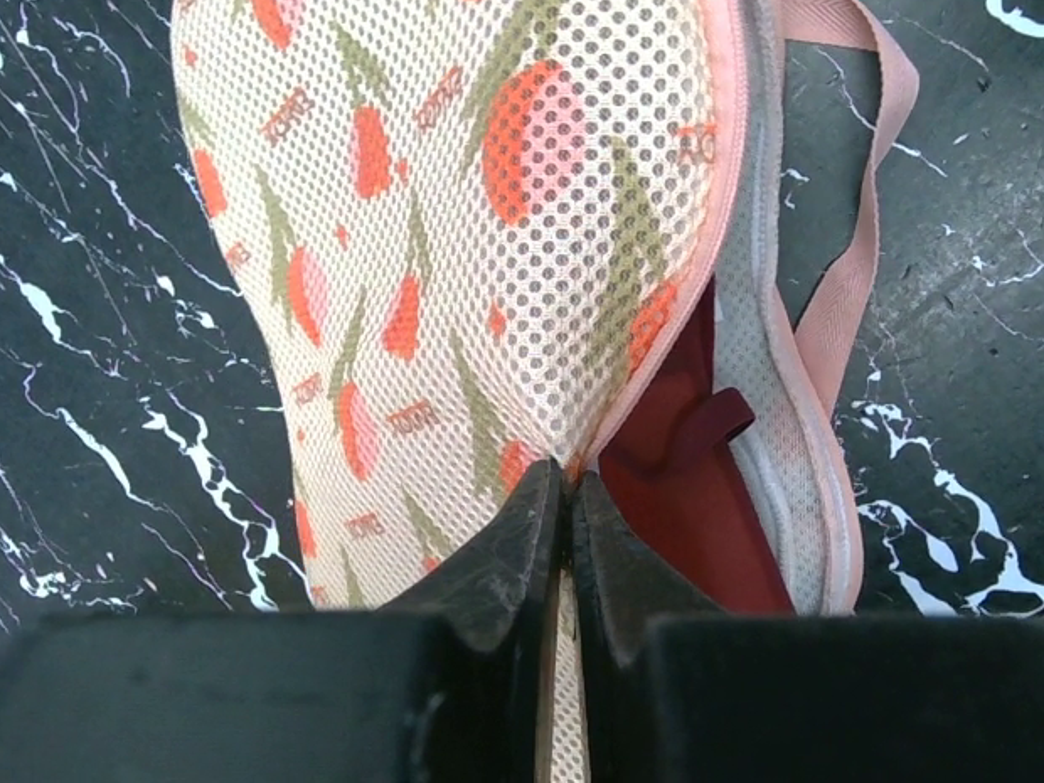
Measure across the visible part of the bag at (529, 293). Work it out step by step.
True span ~ 19.5 cm
Opposite edges: (243, 293), (866, 293)
Apparent span = 866 - 243 = 623 px
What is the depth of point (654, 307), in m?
0.135
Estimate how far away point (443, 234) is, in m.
0.150
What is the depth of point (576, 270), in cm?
13.3
